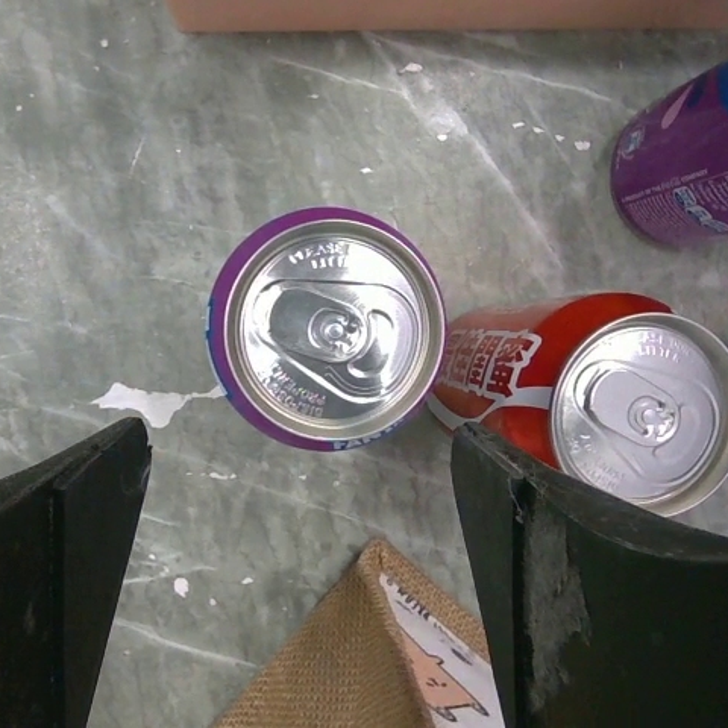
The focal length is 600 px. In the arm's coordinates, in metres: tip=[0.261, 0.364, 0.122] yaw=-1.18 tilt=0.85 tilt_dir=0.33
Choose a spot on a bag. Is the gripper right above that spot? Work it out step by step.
Bag: at (387, 655)
Going straight down, the gripper lands at: (310, 427)
Gap right in the picture ≈ 0.029 m
Gap up in the picture ≈ -0.087 m
Picture right, in the arm's axes = (cos(yaw), sin(yaw)) = (cos(-1.18), sin(-1.18)) = (0.381, -0.925)
Picture up, in the arm's axes = (-sin(yaw), cos(yaw)) = (0.925, 0.381)
Move = gap right · picture right + gap up · picture up = 0.029 · (0.381, -0.925) + (-0.087) · (0.925, 0.381) = (-0.069, -0.060) m
Goal = tip + move = (0.261, 0.364) + (-0.069, -0.060) = (0.192, 0.304) m
Length of the move = √((-0.069)² + (-0.060)²) = 0.091 m
Lined up (within 0.02 m)? 0.091 ≥ 0.02, so no
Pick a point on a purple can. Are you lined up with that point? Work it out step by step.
Purple can: at (326, 322)
Going straight down, the gripper lands at: (310, 427)
Gap right in the picture ≈ 0.003 m
Gap up in the picture ≈ 0.026 m
Picture right, in the arm's axes = (cos(yaw), sin(yaw)) = (cos(-1.18), sin(-1.18)) = (0.381, -0.925)
Picture up, in the arm's axes = (-sin(yaw), cos(yaw)) = (0.925, 0.381)
Move = gap right · picture right + gap up · picture up = 0.003 · (0.381, -0.925) + 0.026 · (0.925, 0.381) = (0.025, 0.007) m
Goal = tip + move = (0.261, 0.364) + (0.025, 0.007) = (0.286, 0.371) m
Length of the move = √(0.025² + 0.007²) = 0.026 m
Lined up (within 0.02 m)? 0.026 ≥ 0.02, so no
